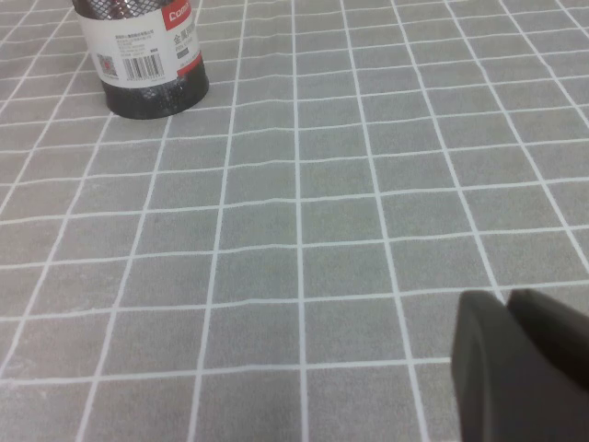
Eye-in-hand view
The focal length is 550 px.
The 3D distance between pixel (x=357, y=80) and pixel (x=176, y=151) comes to 6.1 in.
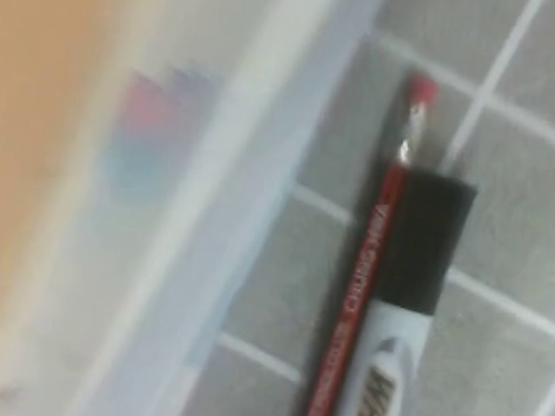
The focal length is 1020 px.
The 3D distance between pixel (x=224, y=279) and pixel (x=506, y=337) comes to 2.8 in.
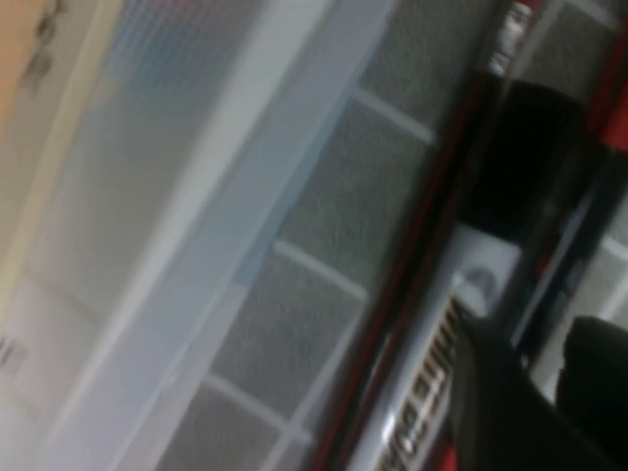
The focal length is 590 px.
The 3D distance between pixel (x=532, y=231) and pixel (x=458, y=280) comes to 0.8 in.
